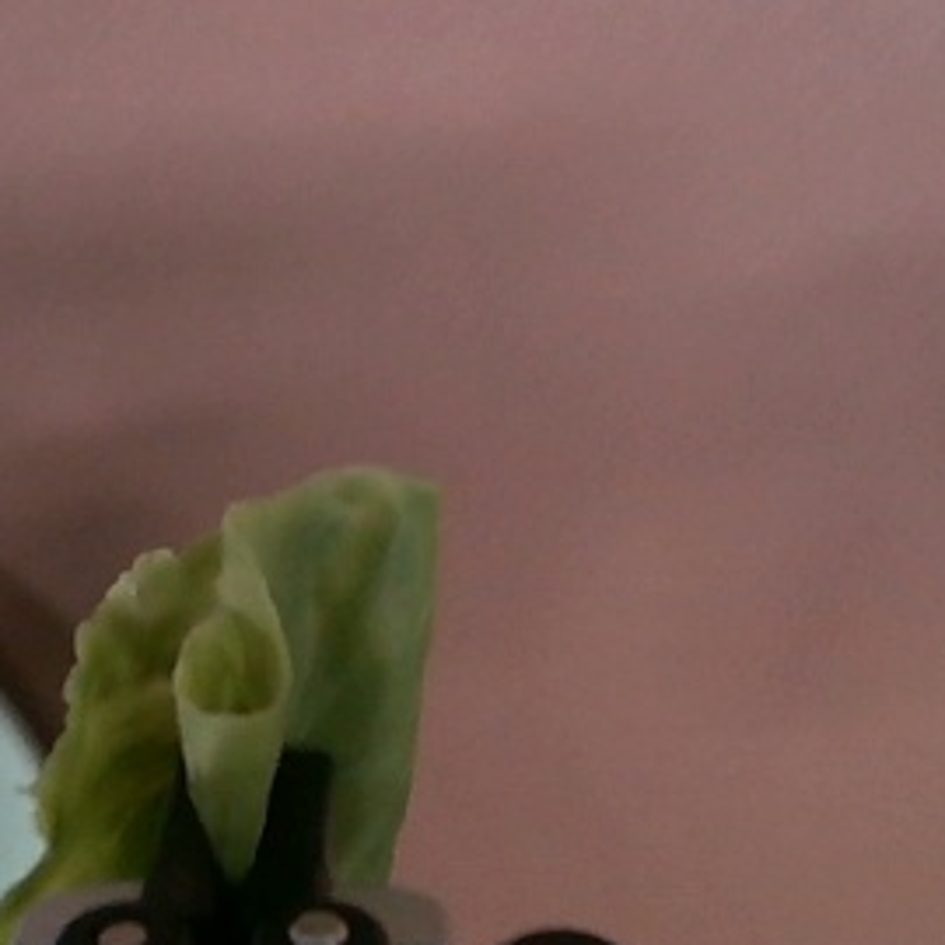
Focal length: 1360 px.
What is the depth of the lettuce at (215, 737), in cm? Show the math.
Actual span ≈ 4.0 cm
Endpoints: (67, 684), (403, 804)
Apparent span = √((403 - 67)² + (804 - 684)²) = 357 px
Distance from the camera = focal length × actual span / apparent span = 1360 × 4.0 / 357 = 15.2 cm
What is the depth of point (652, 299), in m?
0.284
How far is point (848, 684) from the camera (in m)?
0.298
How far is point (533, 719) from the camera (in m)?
0.312
